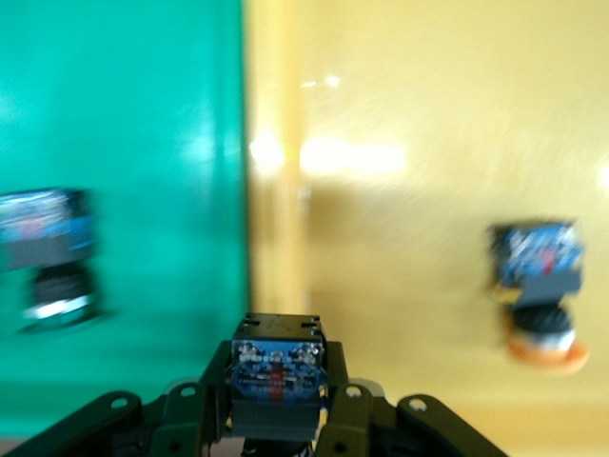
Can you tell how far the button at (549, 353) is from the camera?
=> 19.6 centimeters
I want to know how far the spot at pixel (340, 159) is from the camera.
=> 21.0 centimeters
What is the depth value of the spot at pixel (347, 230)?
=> 21.5 centimeters
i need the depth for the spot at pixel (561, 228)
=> 19.0 centimeters
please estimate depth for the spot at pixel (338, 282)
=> 21.9 centimeters
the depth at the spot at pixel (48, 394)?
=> 22.1 centimeters
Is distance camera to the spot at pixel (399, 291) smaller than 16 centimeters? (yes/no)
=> no
